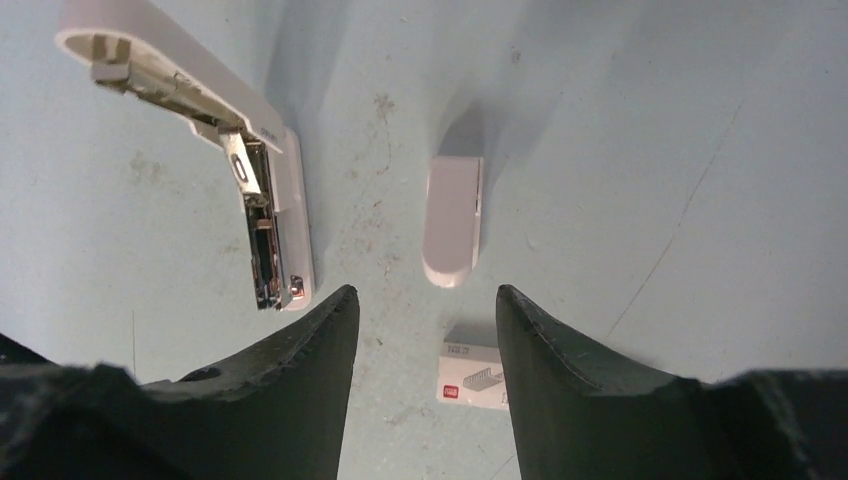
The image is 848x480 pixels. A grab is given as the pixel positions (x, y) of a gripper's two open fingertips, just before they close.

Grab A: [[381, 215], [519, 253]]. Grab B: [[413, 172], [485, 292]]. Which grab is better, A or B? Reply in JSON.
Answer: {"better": "A", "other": "slips"}

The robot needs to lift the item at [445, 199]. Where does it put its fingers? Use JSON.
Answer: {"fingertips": [[406, 214], [500, 218]]}

